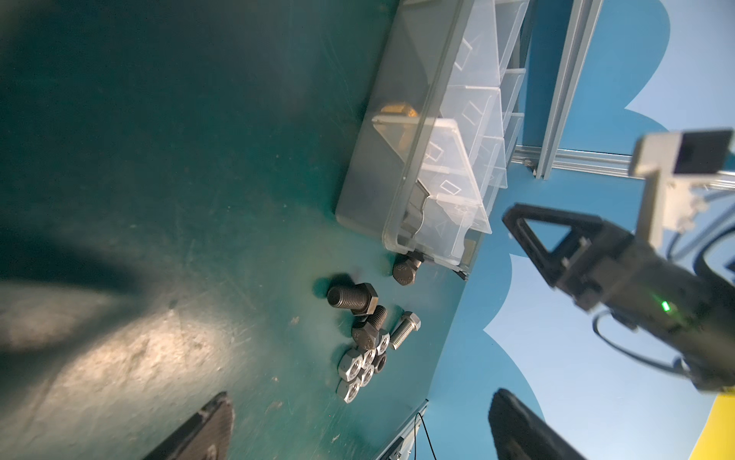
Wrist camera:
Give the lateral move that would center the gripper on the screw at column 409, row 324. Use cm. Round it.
Roughly 6 cm to the right for the screw at column 409, row 324.

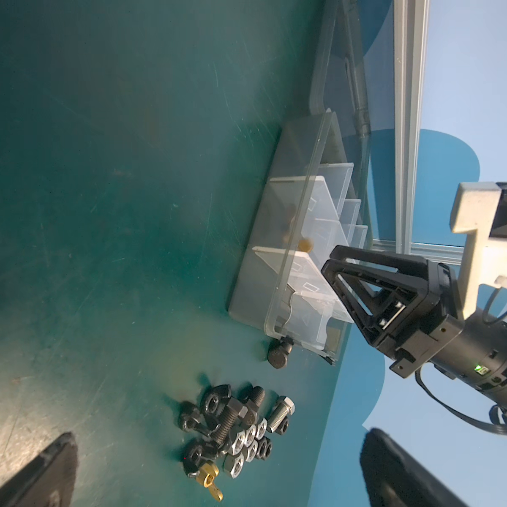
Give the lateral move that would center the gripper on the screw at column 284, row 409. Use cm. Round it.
Roughly 9 cm to the right for the screw at column 284, row 409.

